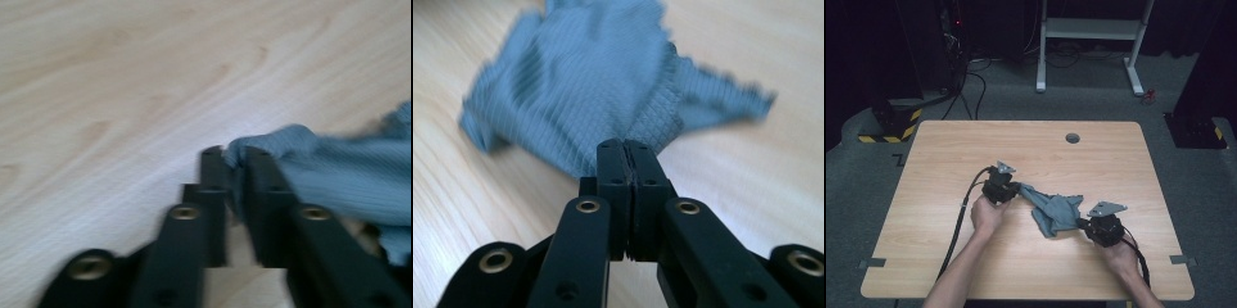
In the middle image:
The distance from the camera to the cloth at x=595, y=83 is 0.140 m.
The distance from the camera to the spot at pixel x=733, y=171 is 0.143 m.
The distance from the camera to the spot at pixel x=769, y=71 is 0.177 m.
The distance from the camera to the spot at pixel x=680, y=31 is 0.190 m.
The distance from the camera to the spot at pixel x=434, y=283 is 0.110 m.
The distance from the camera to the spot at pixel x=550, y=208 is 0.128 m.
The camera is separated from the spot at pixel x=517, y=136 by 0.113 m.
